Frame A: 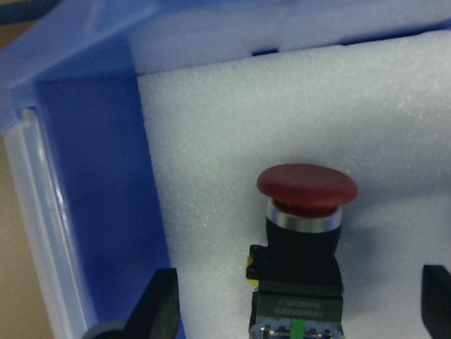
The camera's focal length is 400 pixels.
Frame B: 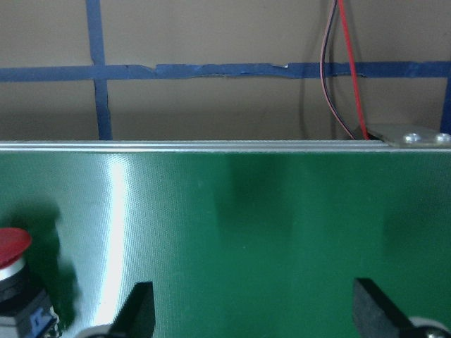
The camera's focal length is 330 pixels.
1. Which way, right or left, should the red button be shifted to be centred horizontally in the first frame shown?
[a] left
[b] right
a
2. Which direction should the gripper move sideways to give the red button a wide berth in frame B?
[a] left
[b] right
b
